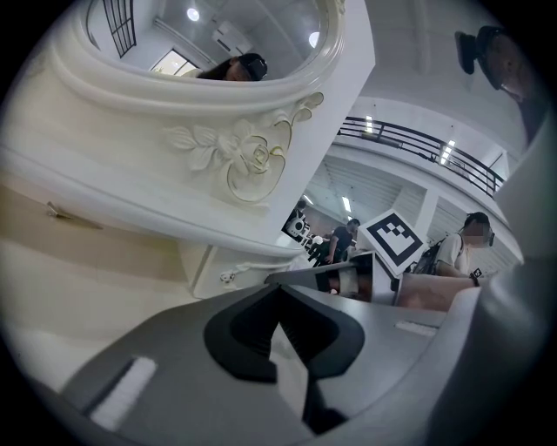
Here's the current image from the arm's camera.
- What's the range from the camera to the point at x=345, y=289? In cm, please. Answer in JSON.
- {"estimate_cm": 12.4}
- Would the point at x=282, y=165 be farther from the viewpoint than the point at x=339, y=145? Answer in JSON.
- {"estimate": false}
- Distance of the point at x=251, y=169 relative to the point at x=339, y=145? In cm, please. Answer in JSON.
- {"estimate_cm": 301.3}
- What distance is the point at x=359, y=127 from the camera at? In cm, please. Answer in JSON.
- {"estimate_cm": 250.2}
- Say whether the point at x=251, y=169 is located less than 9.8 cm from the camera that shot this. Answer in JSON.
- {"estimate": false}
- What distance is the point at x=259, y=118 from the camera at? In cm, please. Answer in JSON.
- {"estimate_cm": 18.9}
